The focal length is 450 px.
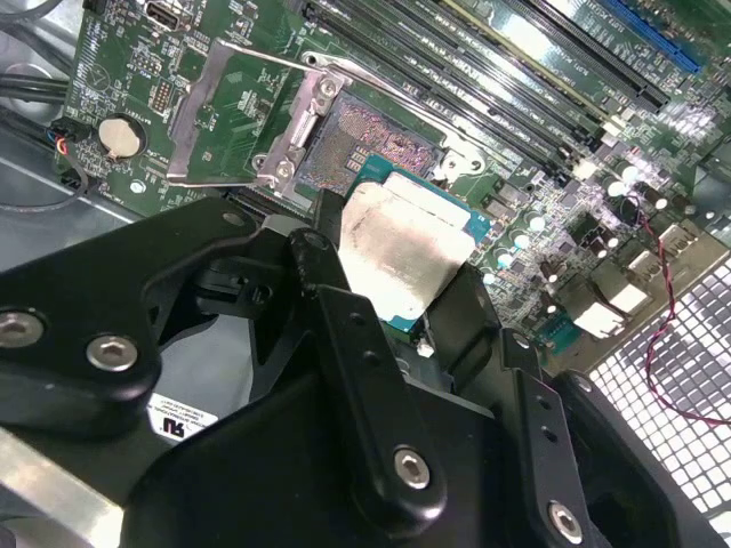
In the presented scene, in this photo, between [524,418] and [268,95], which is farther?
[268,95]

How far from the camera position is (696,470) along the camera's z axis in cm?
18.3

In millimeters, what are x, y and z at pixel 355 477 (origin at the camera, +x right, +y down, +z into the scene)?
(-1, 29, 64)

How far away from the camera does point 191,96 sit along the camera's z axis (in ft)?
0.523

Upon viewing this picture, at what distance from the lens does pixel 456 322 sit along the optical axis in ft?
0.470

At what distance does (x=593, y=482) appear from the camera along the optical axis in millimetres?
99

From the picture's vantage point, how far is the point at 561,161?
8.74 inches

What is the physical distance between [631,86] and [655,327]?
12.0cm

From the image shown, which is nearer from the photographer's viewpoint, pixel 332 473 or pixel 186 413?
pixel 332 473

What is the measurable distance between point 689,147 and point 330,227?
20.0cm

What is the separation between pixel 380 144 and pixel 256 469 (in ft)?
0.613

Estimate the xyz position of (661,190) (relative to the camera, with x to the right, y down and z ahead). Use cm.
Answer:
(15.6, -4.2, 23.4)

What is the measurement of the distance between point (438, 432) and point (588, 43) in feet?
0.615

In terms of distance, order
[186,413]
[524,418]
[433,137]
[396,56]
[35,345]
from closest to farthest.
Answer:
1. [35,345]
2. [524,418]
3. [186,413]
4. [396,56]
5. [433,137]

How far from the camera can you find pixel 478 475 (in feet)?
0.257

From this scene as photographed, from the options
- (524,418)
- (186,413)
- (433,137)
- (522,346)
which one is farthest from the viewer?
(433,137)

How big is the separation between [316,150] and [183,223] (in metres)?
0.139

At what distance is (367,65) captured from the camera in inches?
8.11

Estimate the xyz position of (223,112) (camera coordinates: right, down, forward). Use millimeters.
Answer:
(-69, -78, 221)

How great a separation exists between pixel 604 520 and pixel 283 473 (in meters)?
0.072

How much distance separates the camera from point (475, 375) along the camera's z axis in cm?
12.2

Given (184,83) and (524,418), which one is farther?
(184,83)

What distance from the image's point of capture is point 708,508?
173mm
